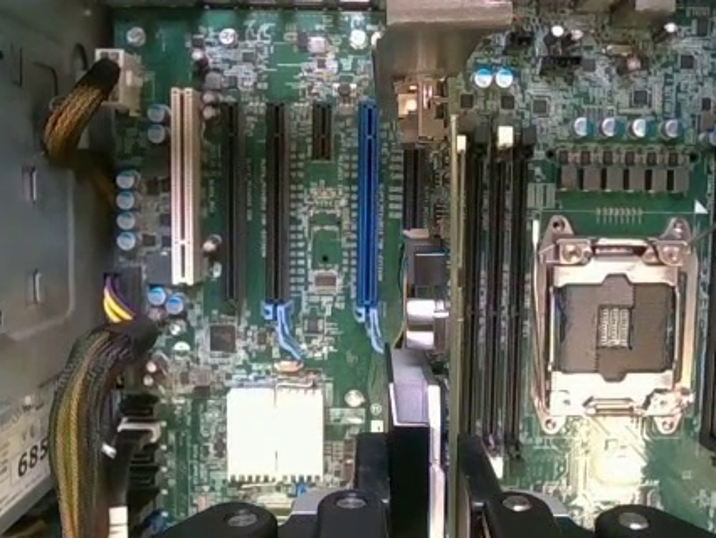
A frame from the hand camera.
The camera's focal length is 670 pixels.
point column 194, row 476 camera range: 0.317 metres
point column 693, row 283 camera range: 0.303 metres
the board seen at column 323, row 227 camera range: 0.303 metres
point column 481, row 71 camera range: 0.290 metres
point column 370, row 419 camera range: 0.314 metres
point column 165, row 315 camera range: 0.303 metres
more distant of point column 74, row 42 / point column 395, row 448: Point column 74, row 42
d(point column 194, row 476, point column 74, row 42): 0.201 metres
